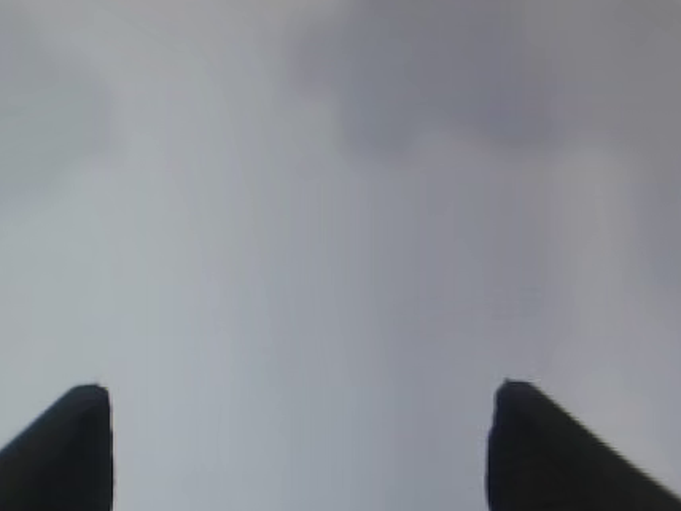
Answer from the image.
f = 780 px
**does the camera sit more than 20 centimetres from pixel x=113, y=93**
yep

